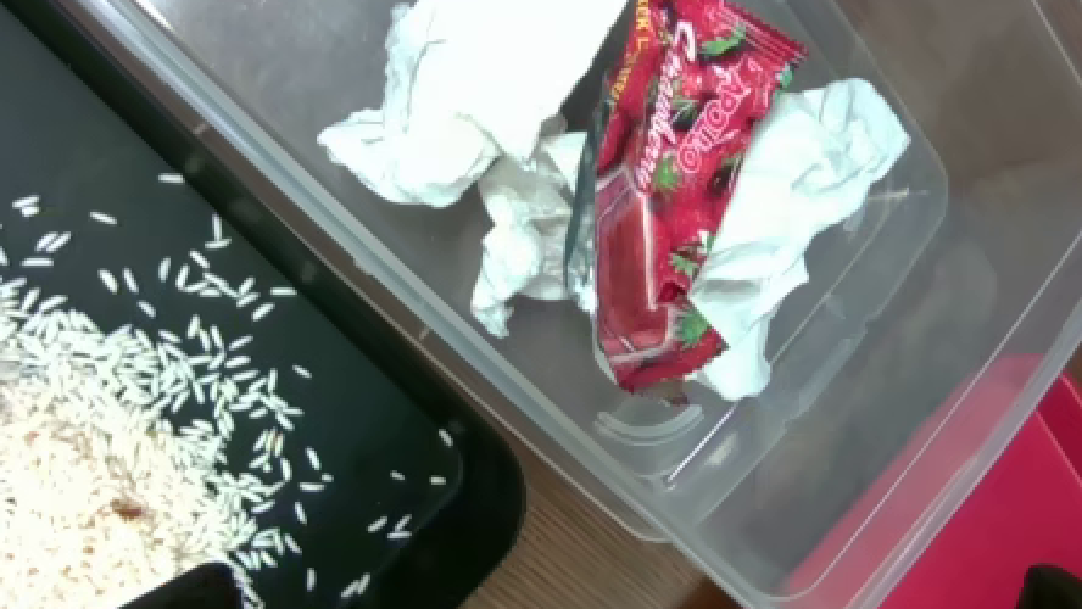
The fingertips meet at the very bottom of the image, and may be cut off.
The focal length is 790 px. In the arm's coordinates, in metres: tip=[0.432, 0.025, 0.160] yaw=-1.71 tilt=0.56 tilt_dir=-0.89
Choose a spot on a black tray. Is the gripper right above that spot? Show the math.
Black tray: pixel (8, 79)
Spot straight below the gripper: (420, 405)
Offset right in the picture ≈ -0.105 m
Offset up in the picture ≈ 0.091 m
Picture right, in the arm's axes = (cos(yaw), sin(yaw)) = (cos(-1.71), sin(-1.71)) = (-0.139, -0.990)
Picture up, in the arm's axes = (-sin(yaw), cos(yaw)) = (0.990, -0.139)
Move = offset right * picture right + offset up * picture up = -0.105 * (-0.139, -0.990) + 0.091 * (0.990, -0.139) = (0.105, 0.091) m
Target = tip + move = (0.432, 0.025) + (0.105, 0.091) = (0.537, 0.116) m
Length of the move = sqrt(0.105^2 + 0.091^2) = 0.139 m
Lined up (within 0.02 m)? 0.139 >= 0.02, so no
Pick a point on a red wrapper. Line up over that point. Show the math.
Red wrapper: pixel (707, 66)
Spot straight below the gripper: (420, 405)
Offset right in the picture ≈ 0.080 m
Offset up in the picture ≈ 0.105 m
Picture right, in the arm's axes = (cos(yaw), sin(yaw)) = (cos(-1.71), sin(-1.71)) = (-0.139, -0.990)
Picture up, in the arm's axes = (-sin(yaw), cos(yaw)) = (0.990, -0.139)
Move = offset right * picture right + offset up * picture up = 0.080 * (-0.139, -0.990) + 0.105 * (0.990, -0.139) = (0.093, -0.094) m
Target = tip + move = (0.432, 0.025) + (0.093, -0.094) = (0.525, -0.069) m
Length of the move = sqrt(0.093^2 + (-0.094)^2) = 0.132 m
Lined up to begin with (within 0.02 m)? 0.132 >= 0.02, so no
